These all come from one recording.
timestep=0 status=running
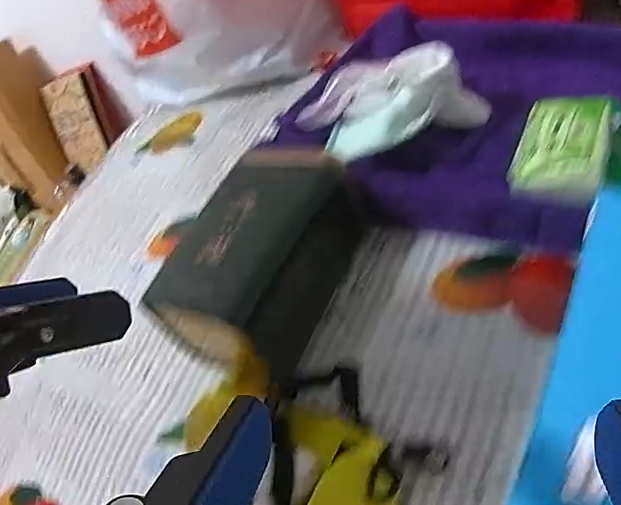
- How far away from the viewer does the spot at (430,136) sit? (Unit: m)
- About 0.358 m.
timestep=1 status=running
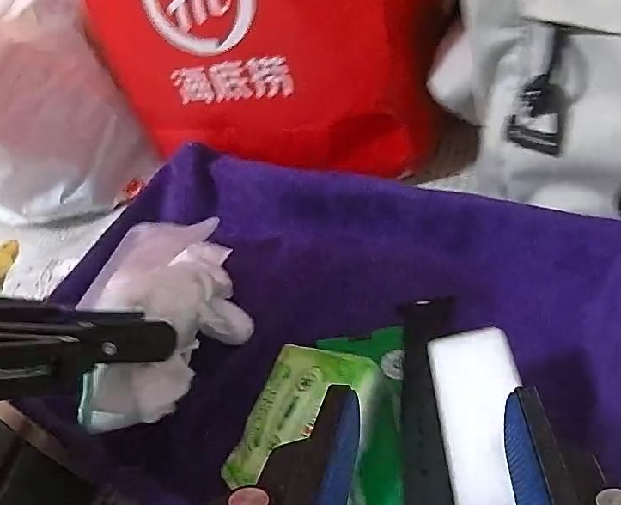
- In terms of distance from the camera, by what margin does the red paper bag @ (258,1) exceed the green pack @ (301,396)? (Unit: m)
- About 0.061 m.
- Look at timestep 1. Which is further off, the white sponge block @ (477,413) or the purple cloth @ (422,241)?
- The purple cloth.
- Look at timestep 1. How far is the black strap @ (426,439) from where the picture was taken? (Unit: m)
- About 0.214 m.
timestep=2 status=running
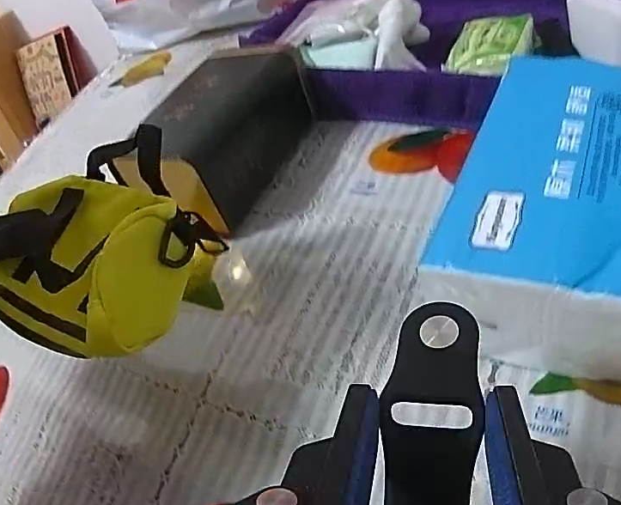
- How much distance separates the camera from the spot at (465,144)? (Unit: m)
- About 0.305 m.
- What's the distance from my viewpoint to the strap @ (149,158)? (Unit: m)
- About 0.226 m.
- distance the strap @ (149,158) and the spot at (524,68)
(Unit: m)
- About 0.187 m.
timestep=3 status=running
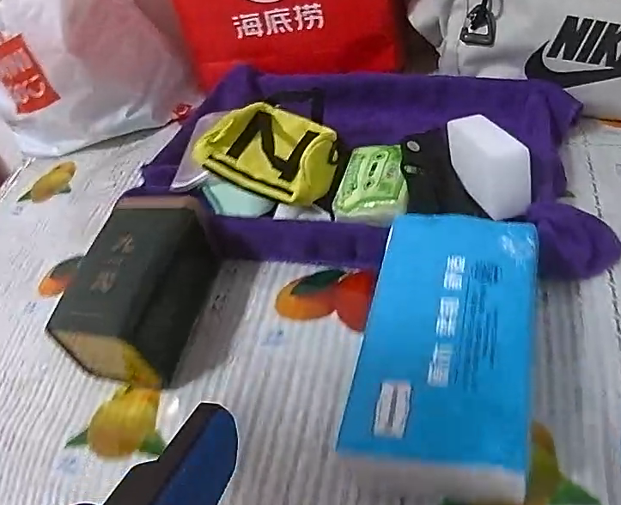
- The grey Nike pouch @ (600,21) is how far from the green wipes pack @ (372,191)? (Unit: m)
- About 0.255 m.
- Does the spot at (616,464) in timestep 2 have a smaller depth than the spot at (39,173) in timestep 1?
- Yes.
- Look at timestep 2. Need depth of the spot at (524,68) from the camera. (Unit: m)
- About 0.243 m.
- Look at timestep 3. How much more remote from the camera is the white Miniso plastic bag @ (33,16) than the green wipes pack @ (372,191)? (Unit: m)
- About 0.069 m.
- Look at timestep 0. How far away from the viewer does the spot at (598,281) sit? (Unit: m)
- About 0.185 m.
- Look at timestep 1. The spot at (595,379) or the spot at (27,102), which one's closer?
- The spot at (595,379).
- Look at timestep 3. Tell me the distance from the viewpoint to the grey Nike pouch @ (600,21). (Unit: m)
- About 0.375 m.
